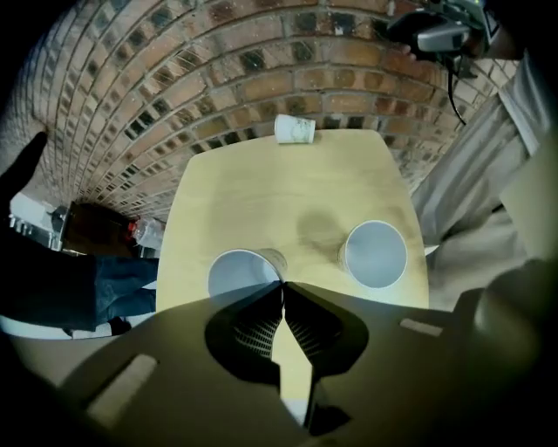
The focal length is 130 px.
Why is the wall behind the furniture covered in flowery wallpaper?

It isn't; the wall is bare brick.

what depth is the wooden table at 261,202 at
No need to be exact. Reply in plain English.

Depth: 0.27 meters.

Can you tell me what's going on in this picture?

A wide-angle view past a dark gripper shows a few cups on a pale yellow tabletop beside a brick wall, with people partly visible at the sides.

